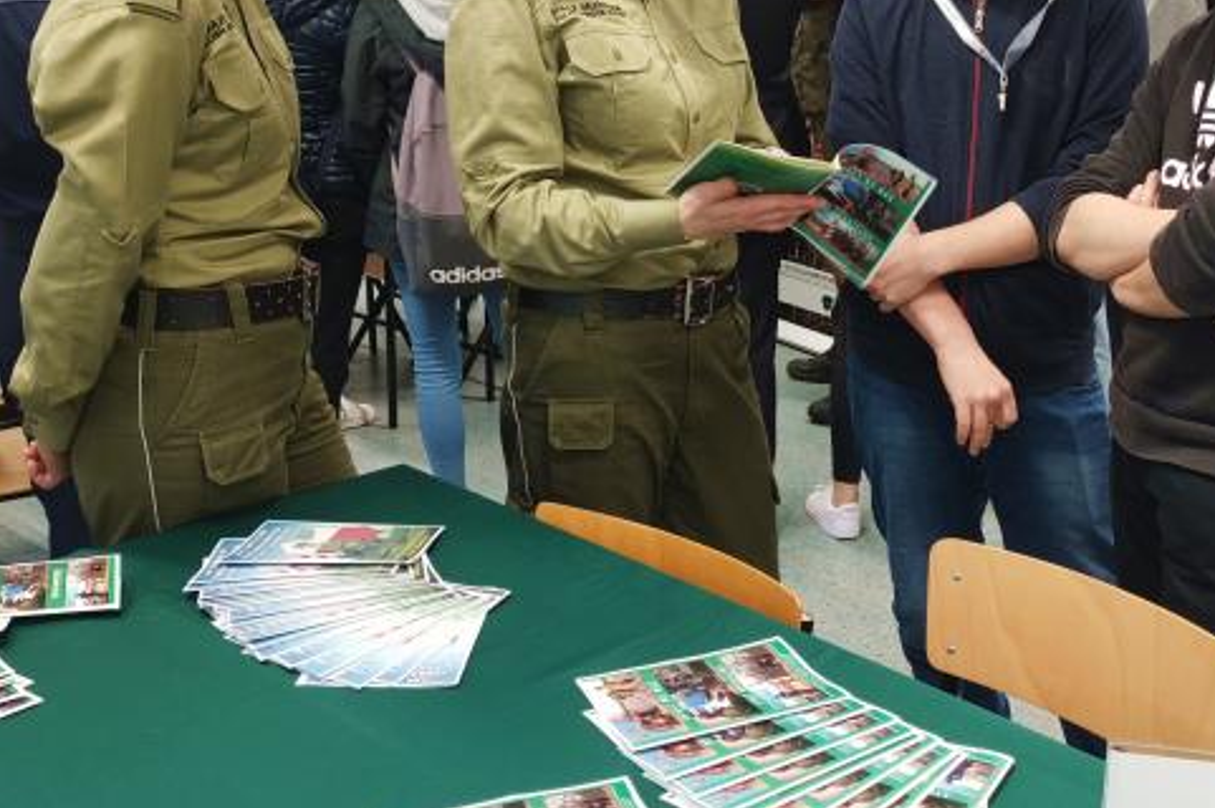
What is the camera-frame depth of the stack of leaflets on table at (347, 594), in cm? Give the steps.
Opposite edges: (184, 588), (505, 600)
True size across the line of sight ≈ 33.8 cm
Size in pixels = √((505 - 184)² + (600 - 588)²) = 321 px
Focal length ≈ 1380 px
Depth = focal length · true size / size in pixels = 1380 · 33.8 / 321 = 145.3 cm
